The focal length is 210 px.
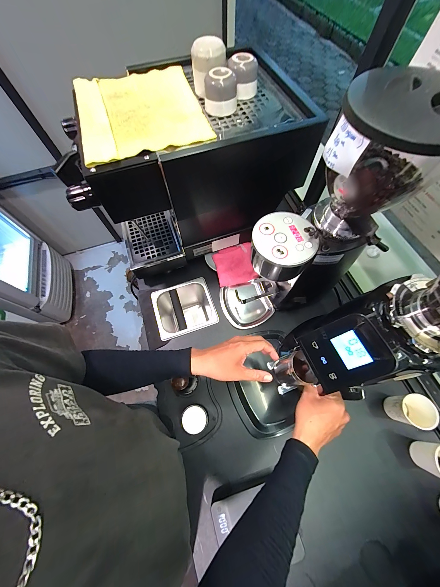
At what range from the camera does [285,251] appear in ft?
1.264

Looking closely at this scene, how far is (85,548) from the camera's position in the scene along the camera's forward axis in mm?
169

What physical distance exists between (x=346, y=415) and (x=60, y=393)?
440 mm

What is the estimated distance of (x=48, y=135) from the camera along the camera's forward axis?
1.058m

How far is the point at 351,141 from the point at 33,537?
457 millimetres

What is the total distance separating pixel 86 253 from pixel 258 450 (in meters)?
1.950

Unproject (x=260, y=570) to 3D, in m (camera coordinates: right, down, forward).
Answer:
(0.049, 0.333, 0.256)

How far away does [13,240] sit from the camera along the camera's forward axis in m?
1.376

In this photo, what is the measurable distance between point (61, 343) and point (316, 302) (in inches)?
24.65

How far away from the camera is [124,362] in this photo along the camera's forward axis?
1.334 feet

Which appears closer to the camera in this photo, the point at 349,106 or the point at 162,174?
the point at 349,106

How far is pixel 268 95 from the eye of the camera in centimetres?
46.2

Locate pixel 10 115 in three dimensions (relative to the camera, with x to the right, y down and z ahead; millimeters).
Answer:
(-937, -796, 956)

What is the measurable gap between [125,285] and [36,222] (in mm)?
710

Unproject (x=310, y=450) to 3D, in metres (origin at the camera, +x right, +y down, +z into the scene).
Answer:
(0.147, 0.254, 0.346)

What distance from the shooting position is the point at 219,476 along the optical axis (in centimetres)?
48.5

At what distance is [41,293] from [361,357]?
170.6 cm

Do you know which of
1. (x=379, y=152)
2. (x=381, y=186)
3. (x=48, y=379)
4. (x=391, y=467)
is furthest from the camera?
(x=391, y=467)

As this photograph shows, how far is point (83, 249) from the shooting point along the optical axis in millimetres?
1811

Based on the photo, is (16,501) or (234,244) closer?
(16,501)

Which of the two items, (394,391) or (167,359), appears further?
(394,391)

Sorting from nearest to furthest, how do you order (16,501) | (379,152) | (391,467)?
(16,501)
(379,152)
(391,467)

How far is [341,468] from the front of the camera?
50.1cm
